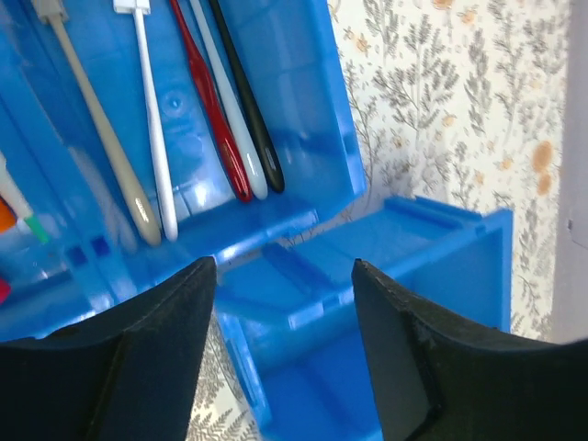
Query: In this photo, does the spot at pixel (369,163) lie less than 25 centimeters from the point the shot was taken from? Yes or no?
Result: No
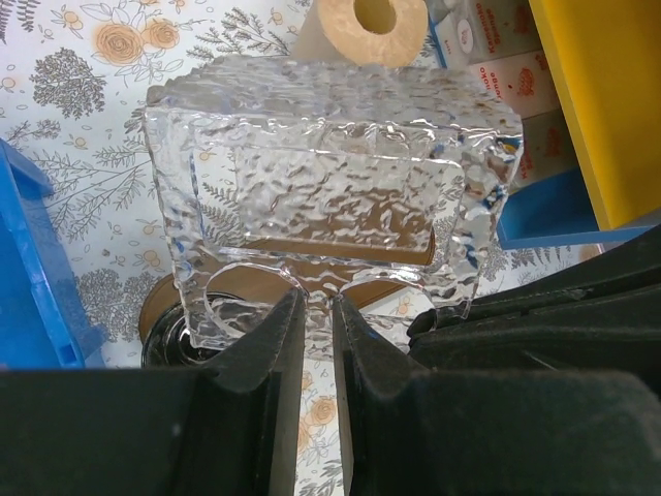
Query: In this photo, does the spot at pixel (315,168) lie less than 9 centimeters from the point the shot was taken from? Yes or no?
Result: No
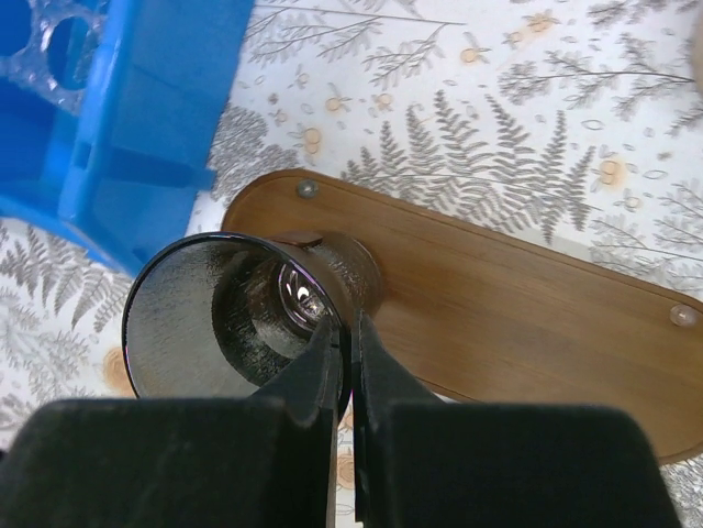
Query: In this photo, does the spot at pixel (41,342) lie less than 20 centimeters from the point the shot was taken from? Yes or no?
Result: No
